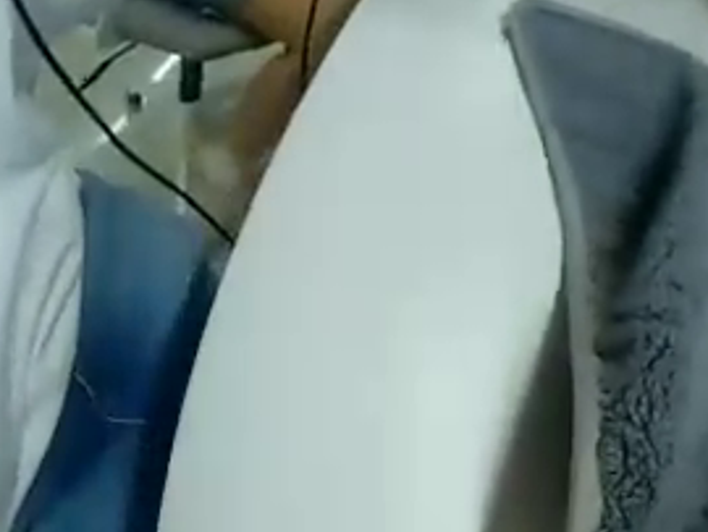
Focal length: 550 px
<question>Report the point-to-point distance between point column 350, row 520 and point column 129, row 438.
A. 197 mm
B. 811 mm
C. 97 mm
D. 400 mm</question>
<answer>A.</answer>
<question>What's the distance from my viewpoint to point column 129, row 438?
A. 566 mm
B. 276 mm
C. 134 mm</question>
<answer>B.</answer>
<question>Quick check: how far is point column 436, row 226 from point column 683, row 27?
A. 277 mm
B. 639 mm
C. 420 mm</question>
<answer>C.</answer>
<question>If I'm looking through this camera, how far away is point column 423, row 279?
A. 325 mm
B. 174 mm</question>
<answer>B.</answer>
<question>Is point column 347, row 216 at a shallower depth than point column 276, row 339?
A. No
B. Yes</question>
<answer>A.</answer>
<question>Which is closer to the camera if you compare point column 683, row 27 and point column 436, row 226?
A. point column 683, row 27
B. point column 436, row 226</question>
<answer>B.</answer>
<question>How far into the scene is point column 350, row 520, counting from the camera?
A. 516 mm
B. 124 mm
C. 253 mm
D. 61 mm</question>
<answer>B.</answer>
